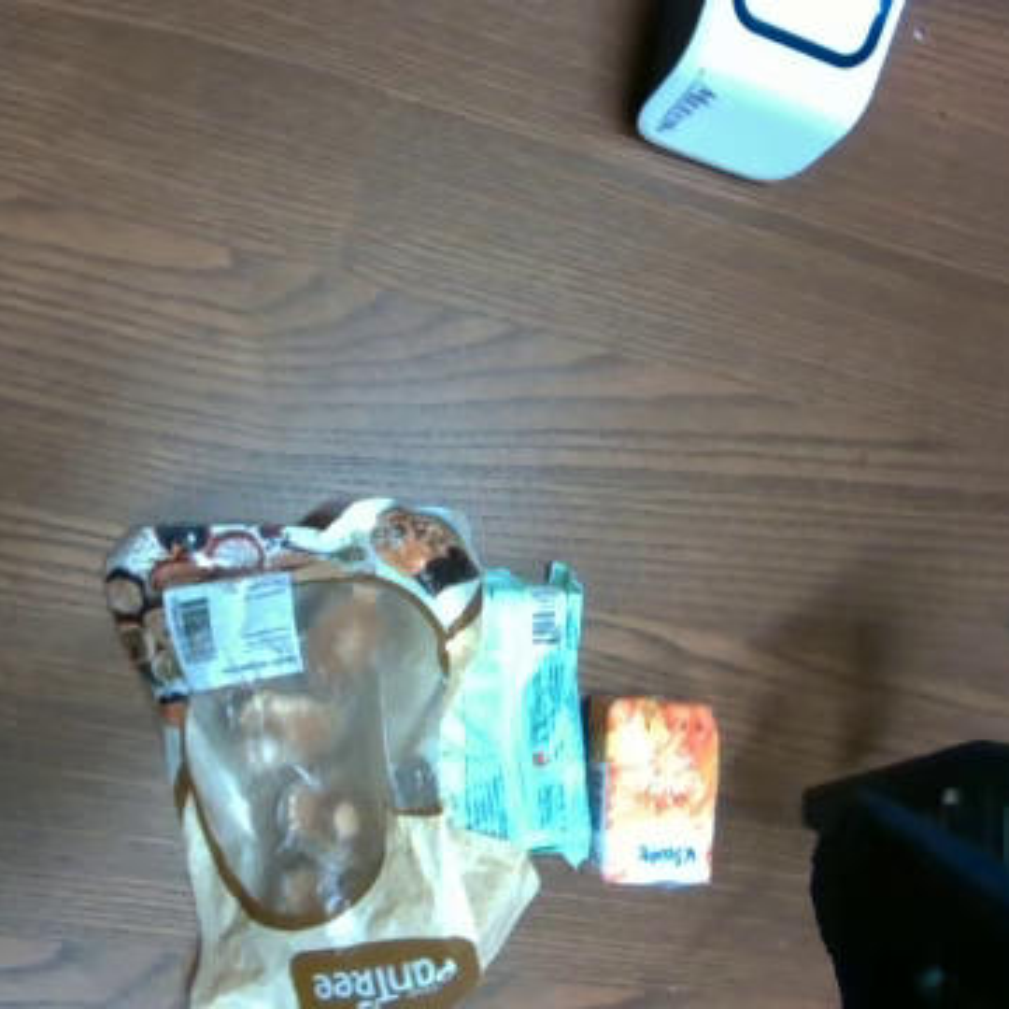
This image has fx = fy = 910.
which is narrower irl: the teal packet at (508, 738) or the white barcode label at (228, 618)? white barcode label
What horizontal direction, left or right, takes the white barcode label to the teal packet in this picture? right
